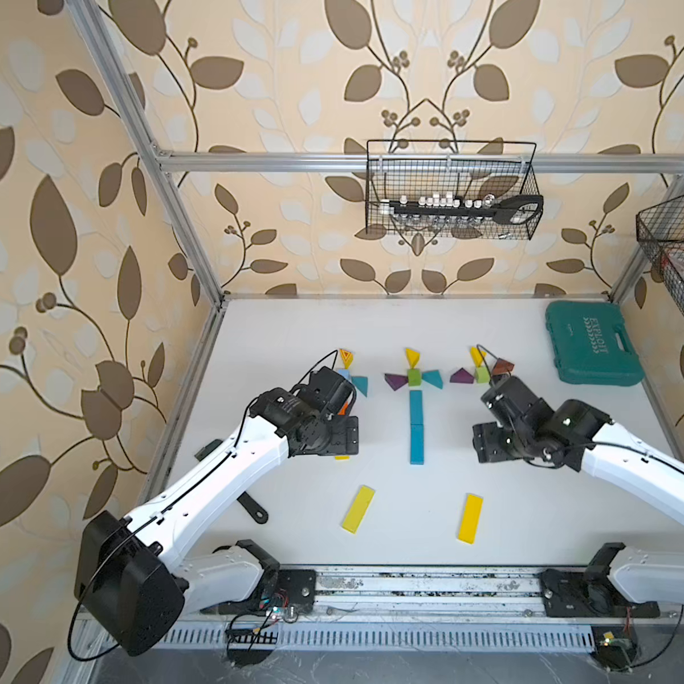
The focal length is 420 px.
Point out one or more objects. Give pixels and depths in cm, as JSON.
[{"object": "purple triangular prism block", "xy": [395, 381], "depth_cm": 103.4}, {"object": "yellow-green rectangular block", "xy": [360, 506], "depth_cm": 85.8}, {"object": "green plastic tool case", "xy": [591, 343], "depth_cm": 105.7}]
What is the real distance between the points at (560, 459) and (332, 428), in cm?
36.6
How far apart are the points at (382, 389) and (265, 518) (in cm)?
38.5
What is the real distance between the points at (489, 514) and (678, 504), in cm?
43.9
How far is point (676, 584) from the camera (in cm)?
52.9
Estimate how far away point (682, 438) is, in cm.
99.6
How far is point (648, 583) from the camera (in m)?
0.575
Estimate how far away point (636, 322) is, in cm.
118.1
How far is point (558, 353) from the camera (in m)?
1.057
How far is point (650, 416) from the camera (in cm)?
99.6
